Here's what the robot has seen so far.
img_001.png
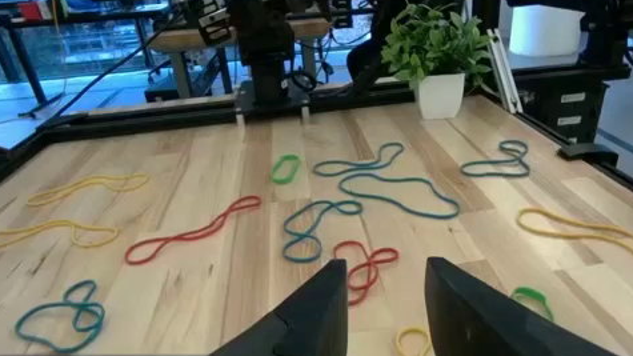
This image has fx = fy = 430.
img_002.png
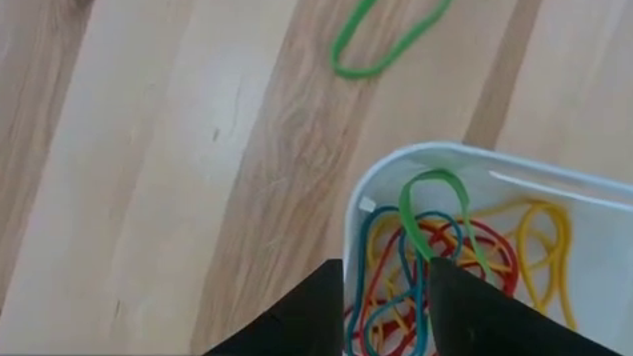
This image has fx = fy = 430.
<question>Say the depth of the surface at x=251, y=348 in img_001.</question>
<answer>Maybe 6.2 centimetres.</answer>
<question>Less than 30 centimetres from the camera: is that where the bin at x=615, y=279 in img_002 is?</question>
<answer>Yes.</answer>
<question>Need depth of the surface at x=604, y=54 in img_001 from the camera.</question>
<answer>75.3 centimetres.</answer>
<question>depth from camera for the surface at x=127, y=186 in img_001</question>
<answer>It's 54.7 centimetres away.</answer>
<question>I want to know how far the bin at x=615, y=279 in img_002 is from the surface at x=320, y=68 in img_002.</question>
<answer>My estimate is 16.2 centimetres.</answer>
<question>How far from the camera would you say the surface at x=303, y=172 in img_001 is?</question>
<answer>Maybe 52.8 centimetres.</answer>
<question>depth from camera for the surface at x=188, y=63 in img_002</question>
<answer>About 20.2 centimetres.</answer>
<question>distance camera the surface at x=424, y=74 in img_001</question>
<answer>61.3 centimetres or so.</answer>
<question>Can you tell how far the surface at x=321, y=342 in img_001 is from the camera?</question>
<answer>Roughly 6.3 centimetres from the viewpoint.</answer>
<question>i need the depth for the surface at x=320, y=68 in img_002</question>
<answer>Looks like 19.5 centimetres.</answer>
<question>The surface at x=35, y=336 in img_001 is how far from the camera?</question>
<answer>32.4 centimetres or so.</answer>
